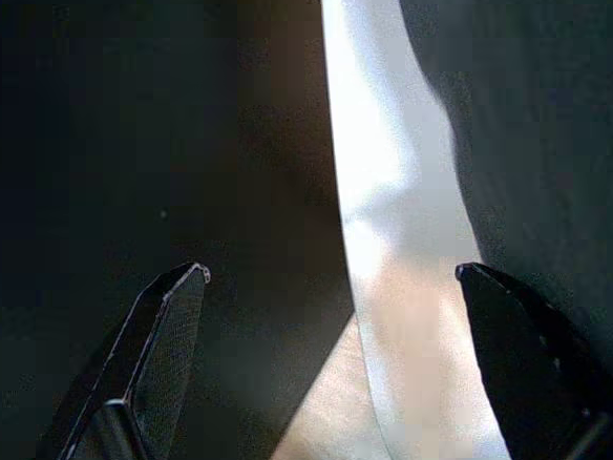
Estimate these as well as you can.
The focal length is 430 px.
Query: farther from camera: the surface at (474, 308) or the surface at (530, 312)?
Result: The surface at (474, 308)
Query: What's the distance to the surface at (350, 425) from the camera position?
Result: Approx. 713 mm
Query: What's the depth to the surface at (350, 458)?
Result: Approx. 734 mm
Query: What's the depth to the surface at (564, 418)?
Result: Approx. 68 mm
